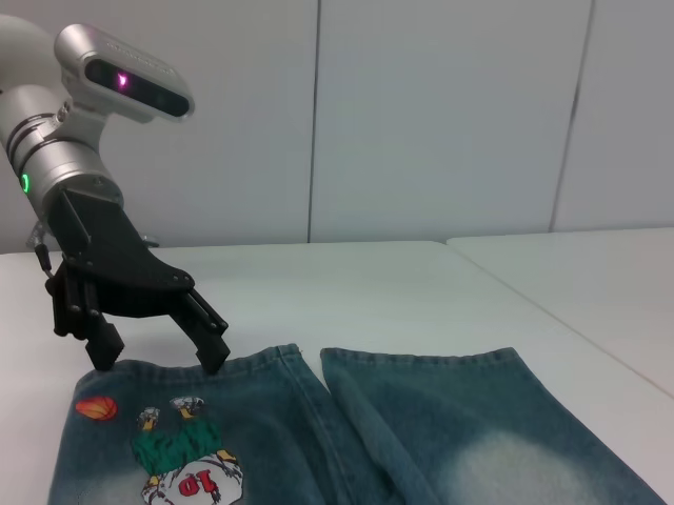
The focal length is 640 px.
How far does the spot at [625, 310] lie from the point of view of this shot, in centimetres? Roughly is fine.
It's 71 centimetres away.
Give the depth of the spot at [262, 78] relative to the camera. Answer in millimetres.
Maybe 778 millimetres.
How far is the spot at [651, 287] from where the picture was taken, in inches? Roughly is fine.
It's 31 inches away.
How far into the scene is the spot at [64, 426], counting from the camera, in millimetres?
Maybe 441 millimetres.
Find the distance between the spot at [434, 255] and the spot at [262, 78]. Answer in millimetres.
Somewhere around 317 millimetres.
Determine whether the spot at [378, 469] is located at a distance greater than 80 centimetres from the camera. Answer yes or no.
no
